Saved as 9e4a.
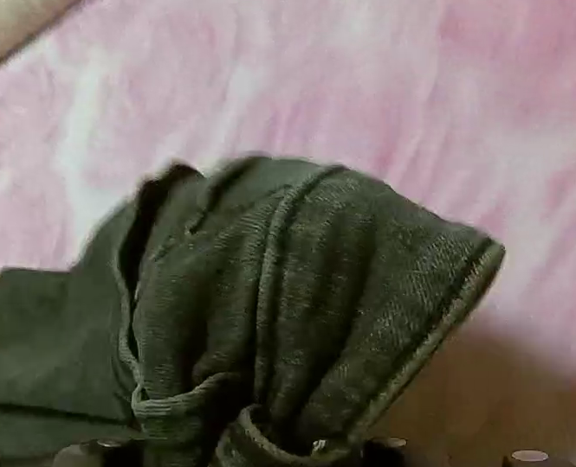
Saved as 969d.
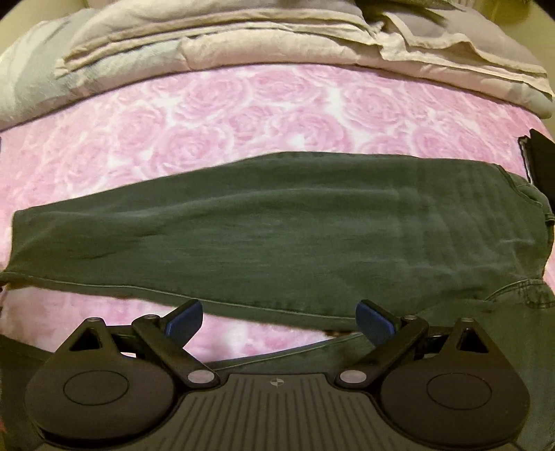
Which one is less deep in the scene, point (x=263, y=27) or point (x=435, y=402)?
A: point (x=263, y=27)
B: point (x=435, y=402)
B: point (x=435, y=402)
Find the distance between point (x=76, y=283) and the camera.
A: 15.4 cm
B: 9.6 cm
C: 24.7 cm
C: 24.7 cm
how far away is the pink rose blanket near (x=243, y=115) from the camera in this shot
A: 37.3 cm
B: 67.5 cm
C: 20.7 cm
A: 37.3 cm
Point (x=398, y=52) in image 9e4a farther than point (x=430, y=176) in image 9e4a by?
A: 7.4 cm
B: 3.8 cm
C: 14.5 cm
B: 3.8 cm
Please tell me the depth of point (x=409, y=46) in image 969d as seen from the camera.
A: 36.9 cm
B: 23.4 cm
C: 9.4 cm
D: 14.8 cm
A: 36.9 cm
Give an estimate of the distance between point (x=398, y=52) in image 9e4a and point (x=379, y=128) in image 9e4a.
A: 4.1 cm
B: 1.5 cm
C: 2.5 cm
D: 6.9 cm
A: 4.1 cm
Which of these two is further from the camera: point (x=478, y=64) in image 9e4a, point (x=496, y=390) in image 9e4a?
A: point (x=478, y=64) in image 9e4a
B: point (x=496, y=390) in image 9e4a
A: point (x=478, y=64) in image 9e4a
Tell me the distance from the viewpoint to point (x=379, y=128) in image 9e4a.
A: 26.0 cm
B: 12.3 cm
A: 26.0 cm
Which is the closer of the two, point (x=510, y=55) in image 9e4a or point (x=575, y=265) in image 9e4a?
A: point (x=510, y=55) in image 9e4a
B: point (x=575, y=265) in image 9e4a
B: point (x=575, y=265) in image 9e4a
